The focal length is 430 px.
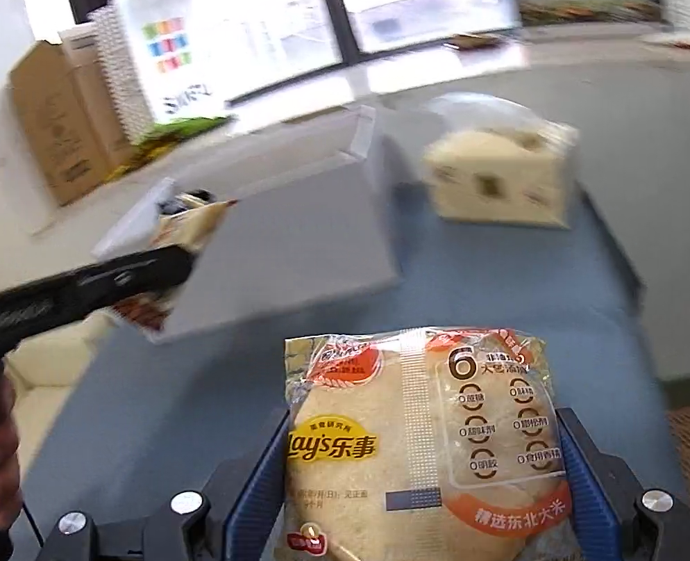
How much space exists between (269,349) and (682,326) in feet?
2.239

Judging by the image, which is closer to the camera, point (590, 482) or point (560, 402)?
point (590, 482)

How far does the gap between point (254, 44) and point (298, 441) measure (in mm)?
1200

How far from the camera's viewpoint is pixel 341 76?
2.727 ft

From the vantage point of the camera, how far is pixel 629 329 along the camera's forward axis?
0.789 ft

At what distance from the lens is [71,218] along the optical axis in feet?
2.493

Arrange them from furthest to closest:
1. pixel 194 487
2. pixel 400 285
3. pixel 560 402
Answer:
pixel 400 285
pixel 194 487
pixel 560 402

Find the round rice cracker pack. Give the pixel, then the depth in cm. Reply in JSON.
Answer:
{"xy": [427, 478], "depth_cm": 9.2}

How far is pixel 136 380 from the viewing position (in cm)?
39.9

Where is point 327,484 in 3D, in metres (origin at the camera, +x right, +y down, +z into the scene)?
(-0.006, 0.049, 0.096)

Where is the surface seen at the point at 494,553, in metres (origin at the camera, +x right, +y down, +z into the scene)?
(0.031, 0.061, 0.077)

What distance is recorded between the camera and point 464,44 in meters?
0.685

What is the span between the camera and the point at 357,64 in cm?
97.1

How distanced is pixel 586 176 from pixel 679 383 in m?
0.526

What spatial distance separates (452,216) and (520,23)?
49.8 centimetres

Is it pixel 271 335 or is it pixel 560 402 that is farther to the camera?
pixel 271 335

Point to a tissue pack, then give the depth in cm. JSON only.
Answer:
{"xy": [500, 178], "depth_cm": 36.7}

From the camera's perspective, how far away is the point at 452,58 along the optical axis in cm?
62.2

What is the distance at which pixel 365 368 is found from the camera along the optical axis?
12.0cm
